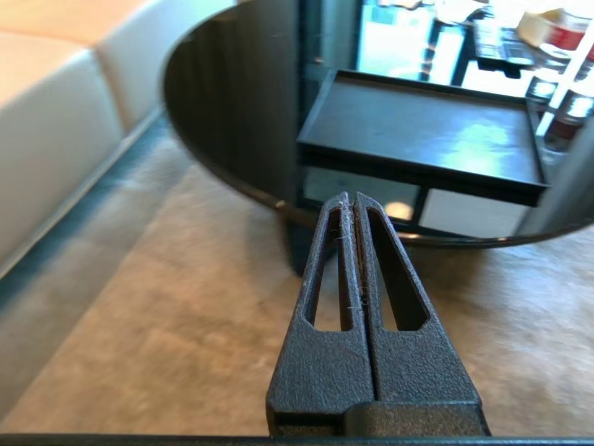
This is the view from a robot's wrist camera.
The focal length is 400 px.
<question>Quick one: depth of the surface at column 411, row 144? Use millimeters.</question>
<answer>616 mm</answer>
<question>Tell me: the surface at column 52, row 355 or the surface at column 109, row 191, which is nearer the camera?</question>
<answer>the surface at column 52, row 355</answer>
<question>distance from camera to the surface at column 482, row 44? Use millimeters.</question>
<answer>854 mm</answer>
